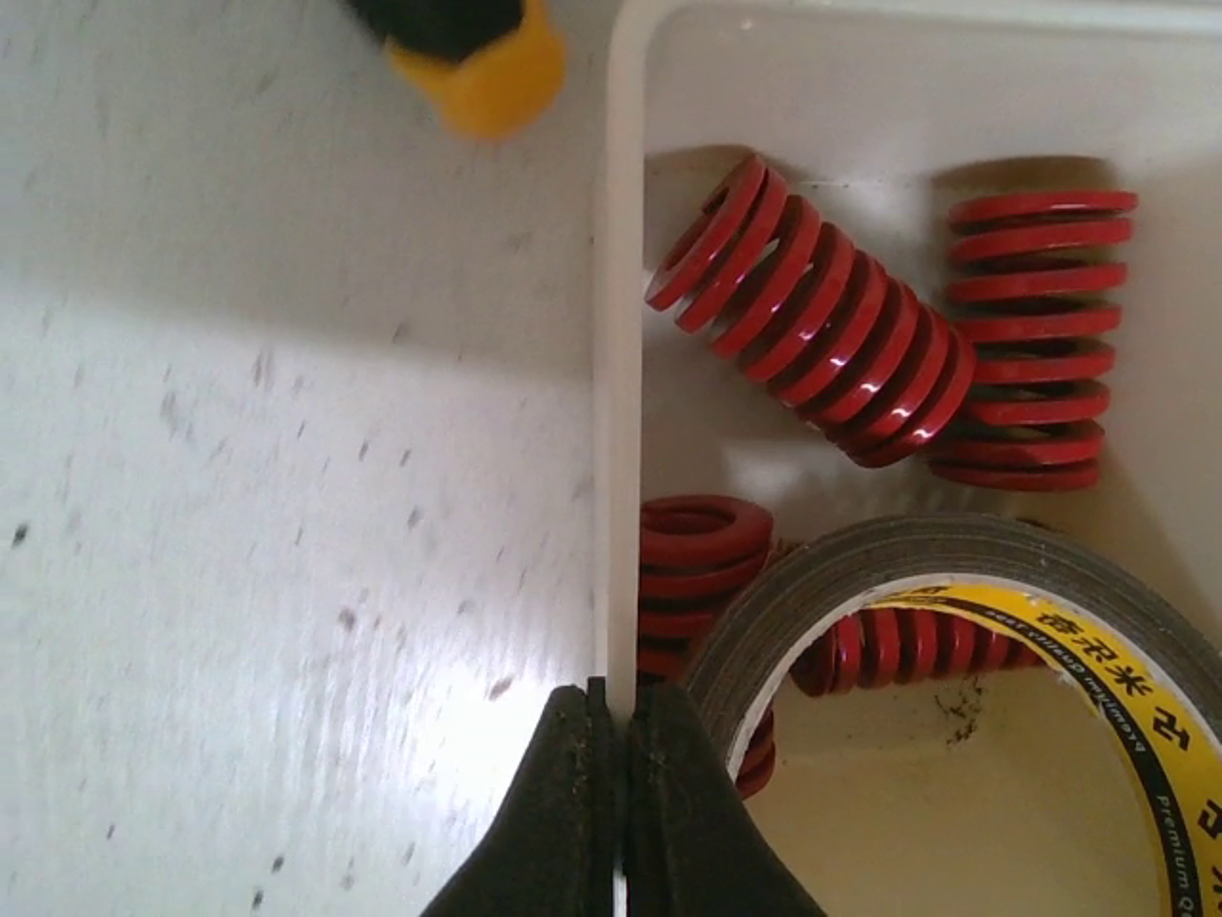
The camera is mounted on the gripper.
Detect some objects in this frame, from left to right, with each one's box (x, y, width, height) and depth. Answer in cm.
- yellow and black object: [348, 0, 217, 139]; 10.9 cm
- red coil spring: [638, 495, 137, 304]; 12.7 cm
- red coil spring: [645, 155, 331, 313]; 11.9 cm
- roll of tape: [684, 514, 538, 401]; 11.0 cm
- red coil spring: [790, 608, 253, 89]; 13.1 cm
- red coil spring: [930, 191, 208, 300]; 13.4 cm

